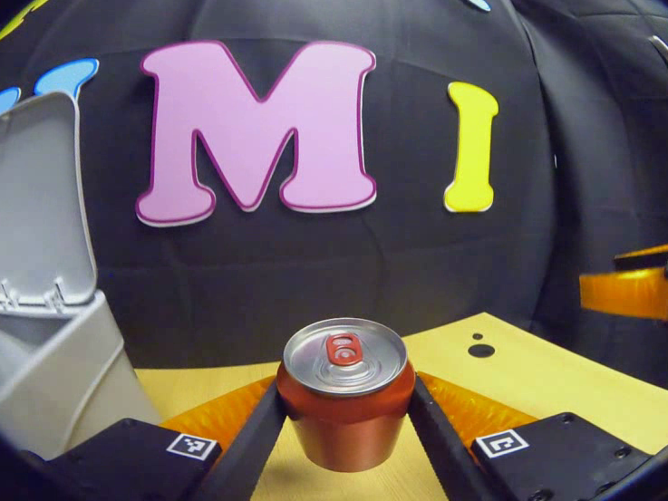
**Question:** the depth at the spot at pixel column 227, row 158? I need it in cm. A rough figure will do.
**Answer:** Approx. 36 cm

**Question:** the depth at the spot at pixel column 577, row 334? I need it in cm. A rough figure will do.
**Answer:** Approx. 60 cm

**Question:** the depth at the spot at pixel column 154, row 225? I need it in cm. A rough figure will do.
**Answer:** Approx. 36 cm

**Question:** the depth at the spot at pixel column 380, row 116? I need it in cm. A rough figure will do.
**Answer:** Approx. 41 cm

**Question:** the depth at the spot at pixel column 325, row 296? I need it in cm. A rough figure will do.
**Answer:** Approx. 50 cm

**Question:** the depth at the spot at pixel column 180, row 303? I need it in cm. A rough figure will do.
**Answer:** Approx. 42 cm

